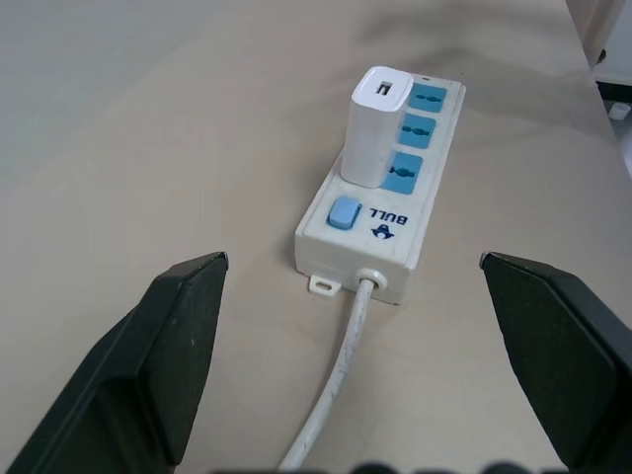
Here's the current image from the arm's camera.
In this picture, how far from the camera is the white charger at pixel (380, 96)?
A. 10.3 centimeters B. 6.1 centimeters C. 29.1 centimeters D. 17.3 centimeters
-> D. 17.3 centimeters
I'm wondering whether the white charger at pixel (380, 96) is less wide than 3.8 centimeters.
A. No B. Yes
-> B. Yes
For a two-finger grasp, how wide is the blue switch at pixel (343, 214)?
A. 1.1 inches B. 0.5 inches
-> B. 0.5 inches
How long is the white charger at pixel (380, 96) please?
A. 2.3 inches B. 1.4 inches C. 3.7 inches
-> A. 2.3 inches
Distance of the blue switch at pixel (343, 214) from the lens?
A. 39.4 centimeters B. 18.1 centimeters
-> B. 18.1 centimeters
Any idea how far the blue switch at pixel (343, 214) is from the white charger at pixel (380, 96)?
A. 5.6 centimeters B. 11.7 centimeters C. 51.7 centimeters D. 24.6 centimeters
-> A. 5.6 centimeters
